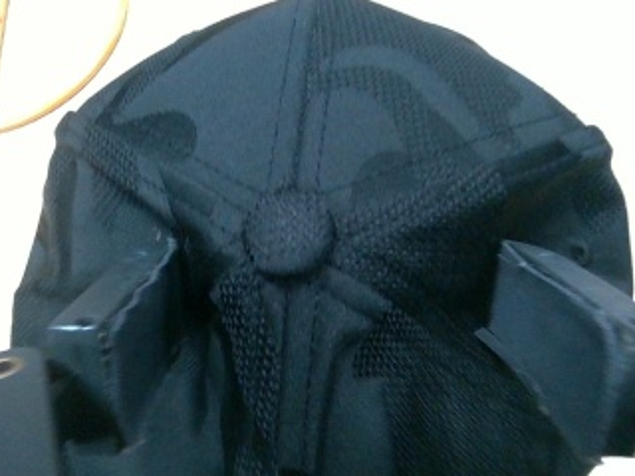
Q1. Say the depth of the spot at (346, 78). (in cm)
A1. 9.0 cm

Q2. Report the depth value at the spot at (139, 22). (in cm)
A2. 25.6 cm

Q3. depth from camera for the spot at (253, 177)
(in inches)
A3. 3.3 in

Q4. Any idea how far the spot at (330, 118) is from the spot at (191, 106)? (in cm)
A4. 3.1 cm

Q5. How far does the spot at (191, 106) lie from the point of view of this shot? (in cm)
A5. 9.3 cm

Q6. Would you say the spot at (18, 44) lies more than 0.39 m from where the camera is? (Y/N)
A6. N

